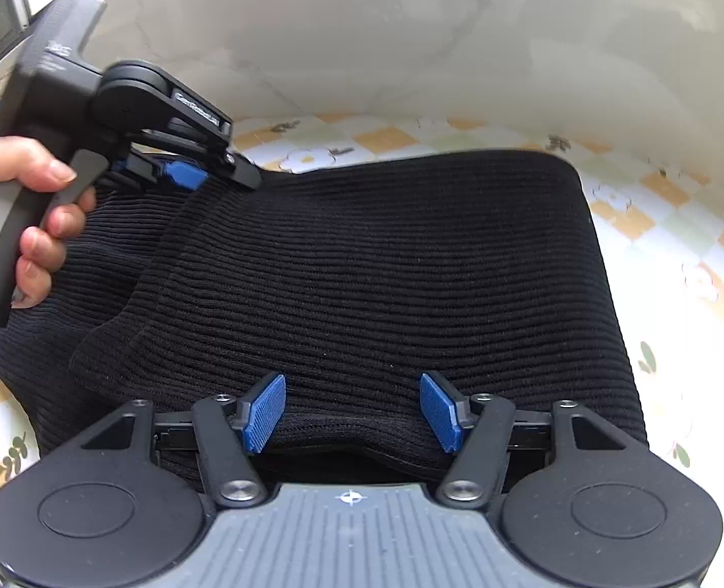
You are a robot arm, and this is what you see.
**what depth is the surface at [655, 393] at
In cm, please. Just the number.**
16.1

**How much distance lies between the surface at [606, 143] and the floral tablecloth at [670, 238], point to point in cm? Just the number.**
15.5

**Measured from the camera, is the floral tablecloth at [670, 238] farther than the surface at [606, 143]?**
No.

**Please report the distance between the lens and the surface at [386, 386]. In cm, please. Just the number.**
14.0

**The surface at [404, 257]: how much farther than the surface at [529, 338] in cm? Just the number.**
3.4

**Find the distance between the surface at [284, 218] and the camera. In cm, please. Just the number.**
19.6

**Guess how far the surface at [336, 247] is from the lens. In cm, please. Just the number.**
18.0

